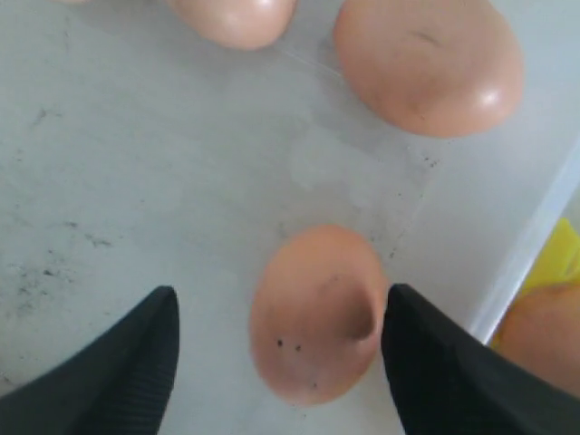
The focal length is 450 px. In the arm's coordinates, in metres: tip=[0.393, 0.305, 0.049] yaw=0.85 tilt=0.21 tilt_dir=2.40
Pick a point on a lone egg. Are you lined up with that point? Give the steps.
Lone egg: pixel (313, 312)
Spot straight below the gripper: (286, 316)
Error right in the image ≈ 0.007 m
Error up in the image ≈ 0.003 m
Image right, in the arm's axes = (cos(yaw), sin(yaw)) = (cos(0.85), sin(0.85)) = (0.660, 0.751)
Image up, in the arm's axes = (-sin(yaw), cos(yaw)) = (-0.751, 0.660)
Move = error right × image right + error up × image up = 0.007 × (0.660, 0.751) + 0.003 × (-0.751, 0.660) = (0.002, 0.007) m
Target = tip + move = (0.393, 0.305) + (0.002, 0.007) = (0.395, 0.312) m
Distance to move = √(0.002² + 0.007²) = 0.007 m
Lined up (within 0.02 m)? 0.007 < 0.02, so yes
